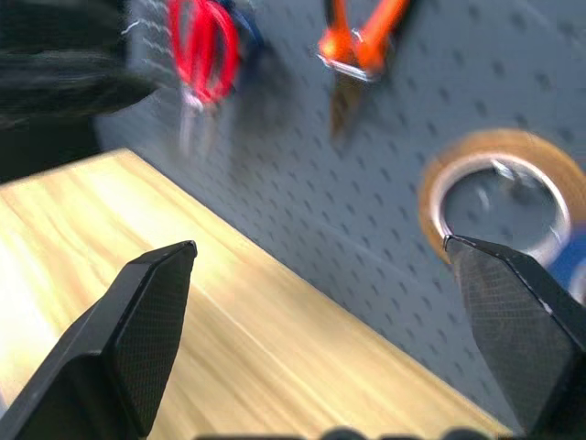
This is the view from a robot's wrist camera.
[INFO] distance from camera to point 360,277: 35.1 centimetres
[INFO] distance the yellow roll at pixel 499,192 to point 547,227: 3.4 centimetres
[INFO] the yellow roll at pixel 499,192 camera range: 22.8 centimetres
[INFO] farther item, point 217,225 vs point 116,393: point 217,225
